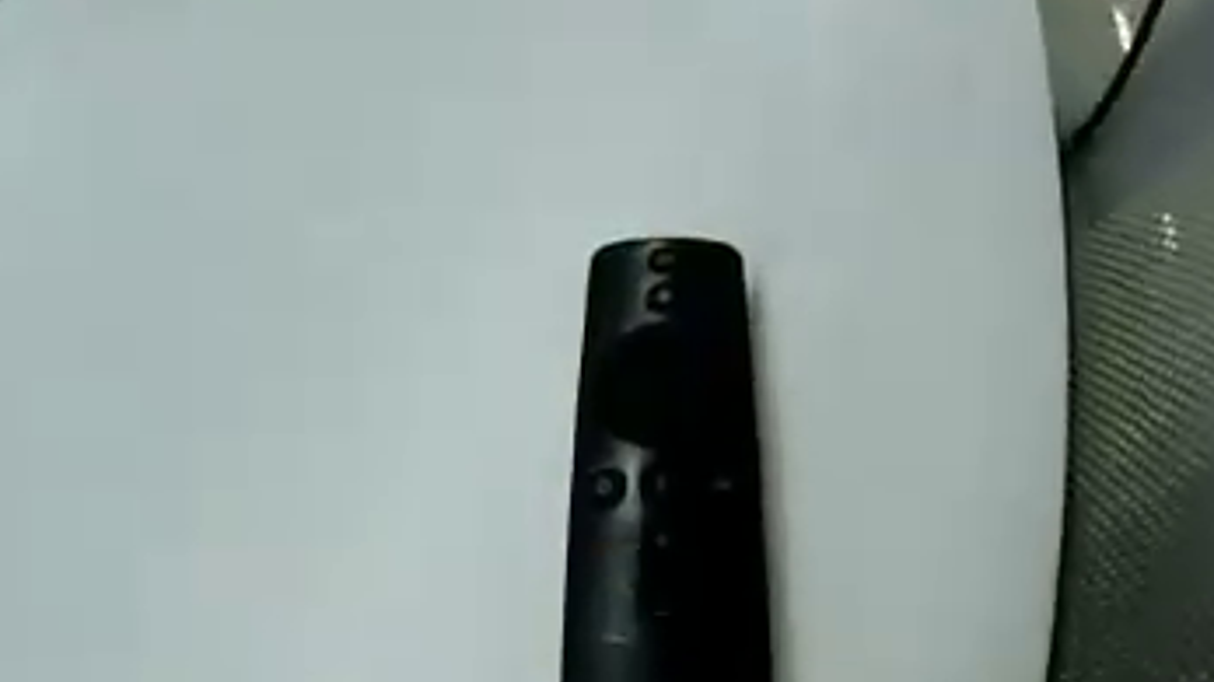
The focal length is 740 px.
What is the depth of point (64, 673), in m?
0.13
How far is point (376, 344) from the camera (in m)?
0.18
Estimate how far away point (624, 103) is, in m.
0.22
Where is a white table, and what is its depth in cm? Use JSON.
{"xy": [152, 452], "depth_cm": 16.3}
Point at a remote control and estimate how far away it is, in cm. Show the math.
Pixel: (659, 557)
Edges: (565, 594), (767, 594)
Size in pixels = 767 - 565 = 202 px
True size: about 3.5 cm
Distance = focal length * true size / size in pixels = 740 * 3.5 / 202 = 12.8 cm
